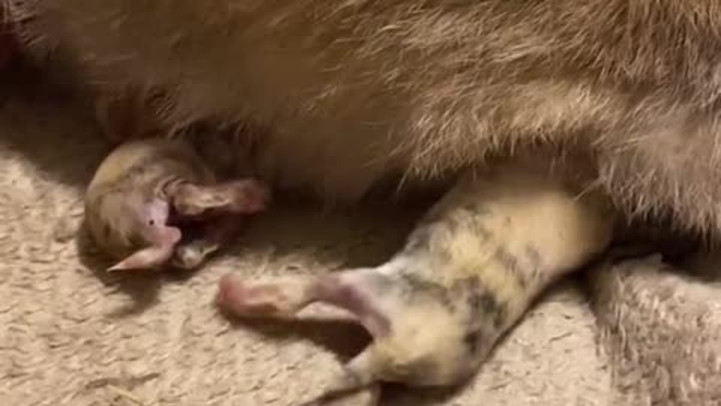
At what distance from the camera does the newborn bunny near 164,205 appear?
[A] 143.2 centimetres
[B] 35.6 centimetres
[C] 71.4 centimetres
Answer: [C]
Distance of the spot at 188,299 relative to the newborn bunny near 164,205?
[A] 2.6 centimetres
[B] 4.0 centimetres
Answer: [A]
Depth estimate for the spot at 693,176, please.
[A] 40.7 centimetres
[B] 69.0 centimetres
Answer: [B]
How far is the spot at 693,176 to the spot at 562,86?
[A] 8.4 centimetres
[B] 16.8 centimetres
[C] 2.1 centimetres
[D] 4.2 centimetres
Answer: [D]
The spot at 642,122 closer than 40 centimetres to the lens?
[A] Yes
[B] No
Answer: [B]
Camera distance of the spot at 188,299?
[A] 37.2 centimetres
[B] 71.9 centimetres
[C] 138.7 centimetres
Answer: [B]
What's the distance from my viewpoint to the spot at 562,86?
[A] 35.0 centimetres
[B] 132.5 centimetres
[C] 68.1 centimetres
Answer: [C]
